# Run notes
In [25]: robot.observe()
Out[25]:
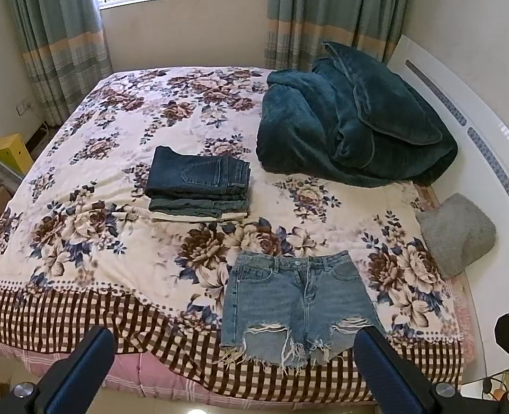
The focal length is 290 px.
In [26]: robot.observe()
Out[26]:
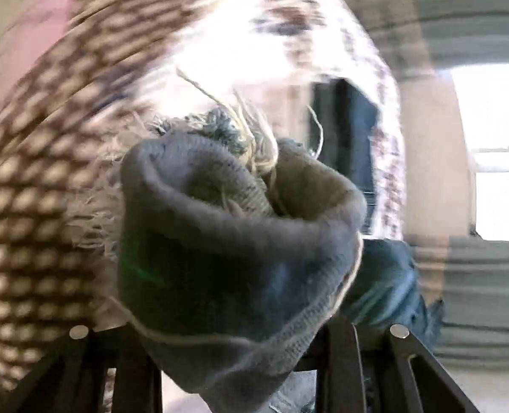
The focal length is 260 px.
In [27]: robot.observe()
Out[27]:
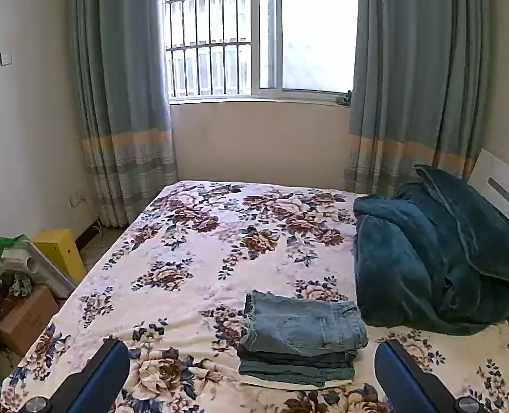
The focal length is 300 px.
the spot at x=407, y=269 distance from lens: 92.0cm.
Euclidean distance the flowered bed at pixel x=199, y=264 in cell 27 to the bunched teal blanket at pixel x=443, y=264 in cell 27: 97.1cm.
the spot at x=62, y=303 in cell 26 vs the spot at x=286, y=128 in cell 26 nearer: The spot at x=62, y=303 in cell 26.
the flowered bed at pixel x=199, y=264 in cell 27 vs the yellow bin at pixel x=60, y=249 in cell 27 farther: The yellow bin.
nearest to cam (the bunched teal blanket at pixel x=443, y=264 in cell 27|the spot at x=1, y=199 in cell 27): The bunched teal blanket at pixel x=443, y=264 in cell 27.
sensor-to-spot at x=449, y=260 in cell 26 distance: 141.8cm.
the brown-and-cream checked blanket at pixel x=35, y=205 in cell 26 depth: 20.2cm.
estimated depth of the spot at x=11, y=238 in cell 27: 155.7cm.
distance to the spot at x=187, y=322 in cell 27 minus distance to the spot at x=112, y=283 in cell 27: -18.6cm.
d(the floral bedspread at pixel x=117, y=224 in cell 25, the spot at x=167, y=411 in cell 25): 78.9cm.
